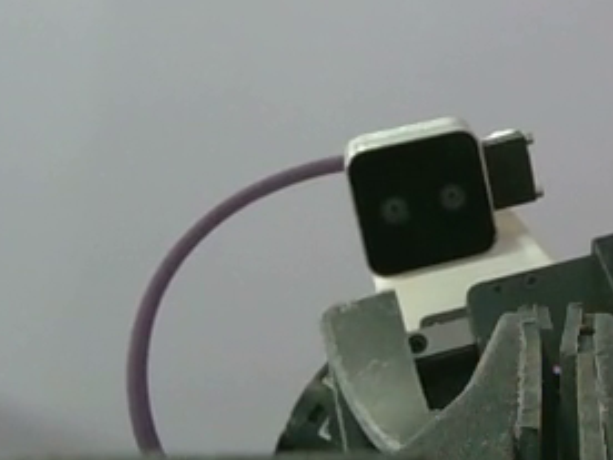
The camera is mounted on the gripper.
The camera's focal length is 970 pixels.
depth from camera for the spot at 289,92
I need it in metres. Roughly is fine. Just the number. 0.81
0.35 m — is the spot at 287,338 closer than that to the camera? Yes or no? No
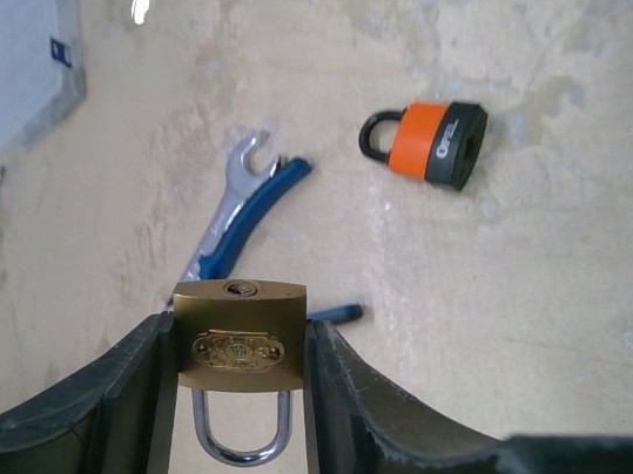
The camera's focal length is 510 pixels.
depth from camera for the spot at 303,142
I need it in metres. Roughly is fine. Just the number. 0.35
0.54 m — is the spot at 577,115 closer than that to the camera? Yes or no? Yes
